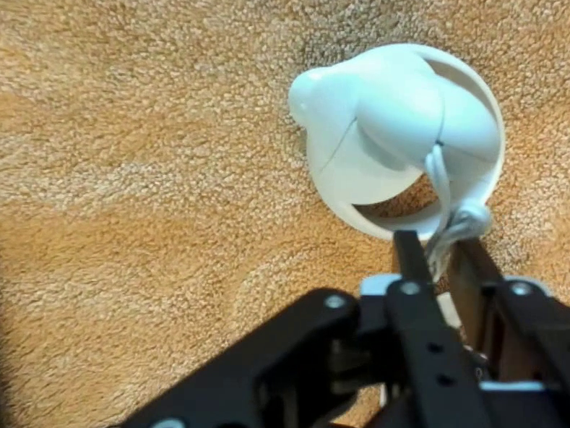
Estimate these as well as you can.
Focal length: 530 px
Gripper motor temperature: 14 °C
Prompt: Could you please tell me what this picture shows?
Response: A black gripper is at a knotted cord attached to a smooth white rounded object, which lies on a fuzzy tan surface.

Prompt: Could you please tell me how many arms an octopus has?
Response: An octopus has eight arms.

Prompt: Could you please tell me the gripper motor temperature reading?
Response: 14 °C

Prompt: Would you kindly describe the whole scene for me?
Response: A fuzzy, tan-orange surface fills most of the view. Near the upper right lies a smooth white object with a rounded, bird-like shape inside a ring, and a pale knotted cord is attached to it. Black gripper parts with visible screws reach in from the bottom right, close to the cord.

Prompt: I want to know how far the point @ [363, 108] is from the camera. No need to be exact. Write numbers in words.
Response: nineteen centimetres

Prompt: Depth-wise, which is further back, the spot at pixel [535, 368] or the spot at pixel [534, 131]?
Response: the spot at pixel [534, 131]

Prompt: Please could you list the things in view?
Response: White rounded object, knotted cord, black gripper, fuzzy tan surface

